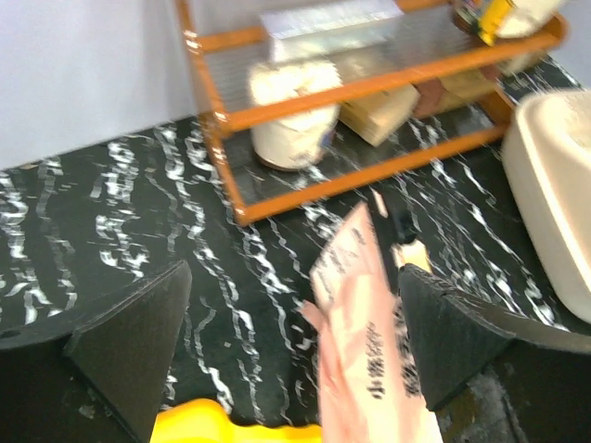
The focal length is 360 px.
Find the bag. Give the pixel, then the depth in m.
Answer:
(365, 369), 0.306 m

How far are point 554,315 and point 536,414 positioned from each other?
521 mm

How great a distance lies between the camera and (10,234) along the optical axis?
1.541ft

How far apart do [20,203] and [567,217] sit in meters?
0.725

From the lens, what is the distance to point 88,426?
7.9 centimetres

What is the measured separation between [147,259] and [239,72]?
0.263 m

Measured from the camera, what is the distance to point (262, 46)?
44.0 cm

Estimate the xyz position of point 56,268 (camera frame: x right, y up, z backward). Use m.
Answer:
(-0.303, -0.059, -0.454)

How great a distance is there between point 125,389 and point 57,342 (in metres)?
0.034

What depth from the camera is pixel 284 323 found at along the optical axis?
445 mm

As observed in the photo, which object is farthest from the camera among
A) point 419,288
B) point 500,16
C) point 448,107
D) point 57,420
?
point 448,107

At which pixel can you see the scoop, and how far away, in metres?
[221,429], 0.347 metres

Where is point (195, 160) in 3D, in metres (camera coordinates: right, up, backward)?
(-0.151, 0.091, -0.545)

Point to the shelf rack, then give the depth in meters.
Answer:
(387, 82), 0.424 meters

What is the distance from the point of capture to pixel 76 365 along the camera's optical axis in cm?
7.2

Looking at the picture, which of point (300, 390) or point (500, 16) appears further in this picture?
point (500, 16)

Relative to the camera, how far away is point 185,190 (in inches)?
20.51

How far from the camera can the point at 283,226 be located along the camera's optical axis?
0.506 m

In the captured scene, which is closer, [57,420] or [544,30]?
[57,420]

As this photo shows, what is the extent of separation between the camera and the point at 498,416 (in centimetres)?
7.3
